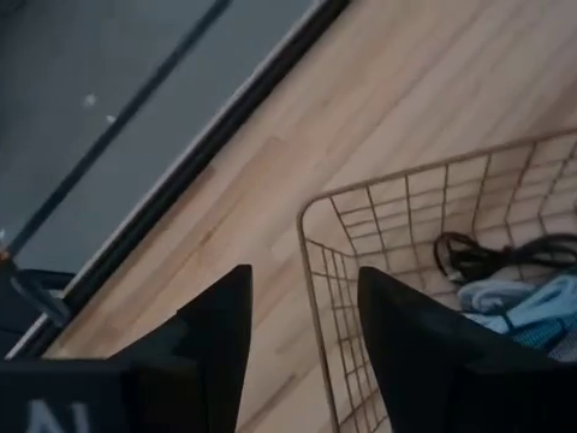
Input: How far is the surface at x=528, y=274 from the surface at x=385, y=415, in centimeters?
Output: 18.3
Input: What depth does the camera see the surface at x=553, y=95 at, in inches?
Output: 15.2
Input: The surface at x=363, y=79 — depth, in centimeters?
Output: 44.5
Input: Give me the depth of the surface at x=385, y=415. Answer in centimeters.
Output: 36.0
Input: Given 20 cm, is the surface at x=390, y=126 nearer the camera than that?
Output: No
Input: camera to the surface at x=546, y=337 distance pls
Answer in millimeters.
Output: 301
